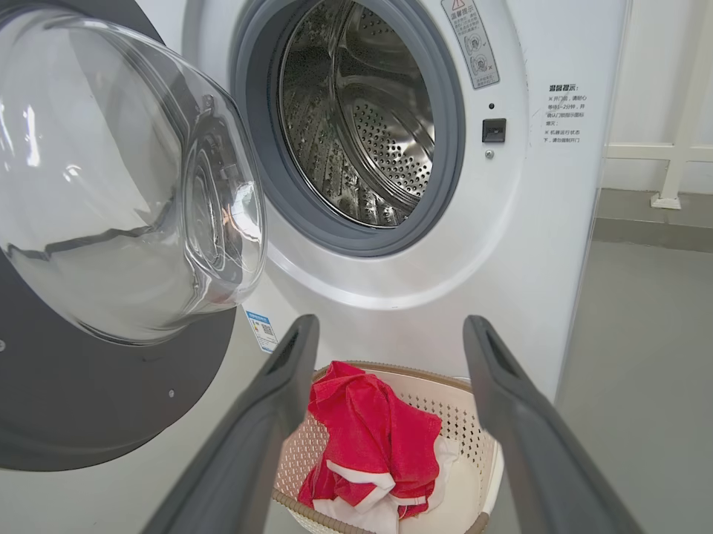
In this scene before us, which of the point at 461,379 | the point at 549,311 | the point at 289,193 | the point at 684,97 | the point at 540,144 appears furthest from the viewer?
the point at 684,97

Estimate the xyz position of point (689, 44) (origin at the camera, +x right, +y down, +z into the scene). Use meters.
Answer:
(0.936, -0.633, 0.975)

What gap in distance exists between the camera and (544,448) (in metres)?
0.064

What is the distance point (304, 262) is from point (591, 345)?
0.638 metres

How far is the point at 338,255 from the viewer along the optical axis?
0.601m

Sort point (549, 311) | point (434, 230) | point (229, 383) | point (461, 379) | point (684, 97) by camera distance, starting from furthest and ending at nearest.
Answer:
point (684, 97)
point (229, 383)
point (461, 379)
point (434, 230)
point (549, 311)

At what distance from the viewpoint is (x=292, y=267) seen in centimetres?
66.3

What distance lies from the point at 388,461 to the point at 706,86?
129.5 cm

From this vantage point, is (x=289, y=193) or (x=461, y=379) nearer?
(x=461, y=379)

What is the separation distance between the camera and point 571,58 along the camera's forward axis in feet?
1.006

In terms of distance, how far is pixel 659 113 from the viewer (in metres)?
1.080

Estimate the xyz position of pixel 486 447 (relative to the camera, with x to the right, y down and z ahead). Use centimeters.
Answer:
(19.0, 26.6, 50.3)

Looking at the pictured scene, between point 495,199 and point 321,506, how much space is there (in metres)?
0.467

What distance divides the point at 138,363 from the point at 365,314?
330 millimetres

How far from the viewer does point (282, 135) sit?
643 mm

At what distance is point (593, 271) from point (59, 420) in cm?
113.7

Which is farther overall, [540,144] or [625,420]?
[625,420]

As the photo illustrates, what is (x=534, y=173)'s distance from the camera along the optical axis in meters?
0.362

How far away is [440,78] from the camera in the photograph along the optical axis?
39.0cm

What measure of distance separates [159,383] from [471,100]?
44.3 centimetres

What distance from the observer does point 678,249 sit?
1.014 metres

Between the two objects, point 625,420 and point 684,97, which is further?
point 684,97

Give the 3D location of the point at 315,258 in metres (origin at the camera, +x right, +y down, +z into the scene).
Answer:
(-0.071, -0.014, 0.633)
